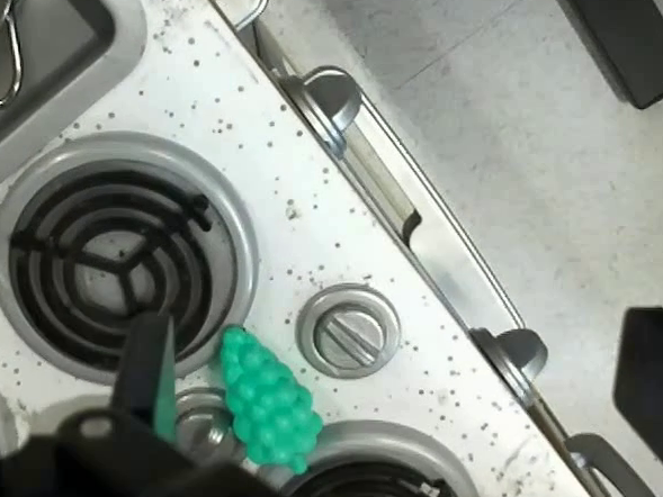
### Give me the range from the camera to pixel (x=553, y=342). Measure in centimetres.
112.9 centimetres

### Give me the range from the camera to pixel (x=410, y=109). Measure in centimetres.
102.3 centimetres

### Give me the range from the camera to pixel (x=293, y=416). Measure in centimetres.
41.6 centimetres

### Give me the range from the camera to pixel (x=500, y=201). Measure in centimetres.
106.7 centimetres

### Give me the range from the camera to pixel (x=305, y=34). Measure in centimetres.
98.5 centimetres

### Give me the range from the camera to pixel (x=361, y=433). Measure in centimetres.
43.9 centimetres

